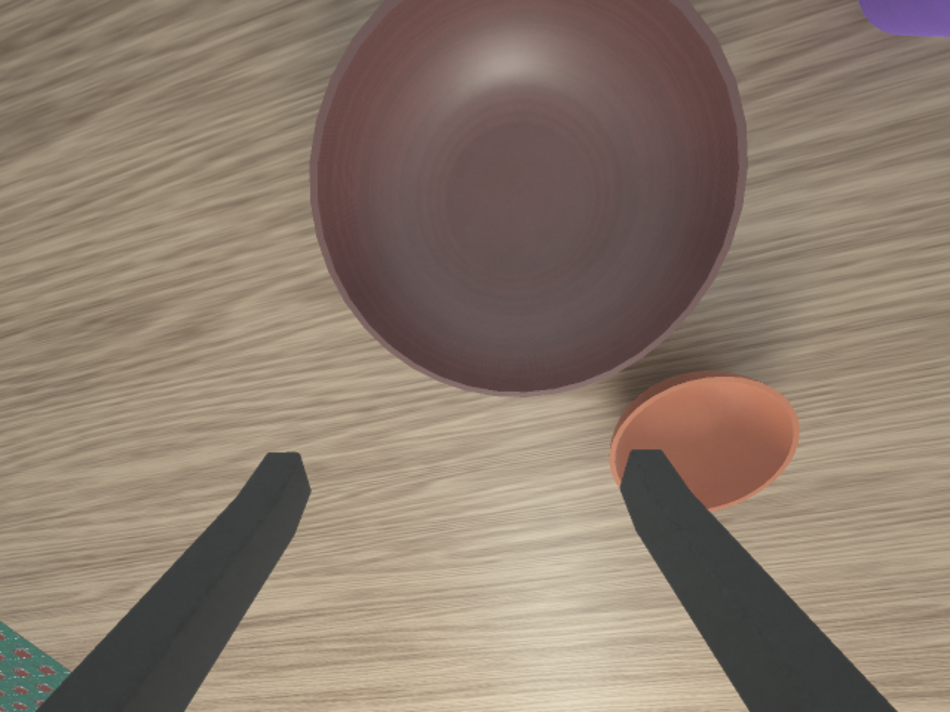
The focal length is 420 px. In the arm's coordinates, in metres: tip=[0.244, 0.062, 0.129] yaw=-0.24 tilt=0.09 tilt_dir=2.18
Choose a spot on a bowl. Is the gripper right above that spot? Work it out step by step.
Bowl: pixel (527, 184)
Going straight down, the gripper lands at: (479, 326)
Offset right in the image ≈ 0.021 m
Offset up in the image ≈ 0.066 m
Image right, in the arm's axes = (cos(yaw), sin(yaw)) = (cos(-0.24), sin(-0.24)) = (0.971, -0.238)
Image up, in the arm's axes = (-sin(yaw), cos(yaw)) = (0.238, 0.971)
Move = offset right * image right + offset up * image up = 0.021 * (0.971, -0.238) + 0.066 * (0.238, 0.971) = (0.036, 0.059) m
New position = tip + move = (0.244, 0.062) + (0.036, 0.059) = (0.280, 0.121) m
Length of the move = sqrt(0.036^2 + 0.059^2) = 0.069 m
Lined up (within 0.02 m)? 0.069 >= 0.02, so no
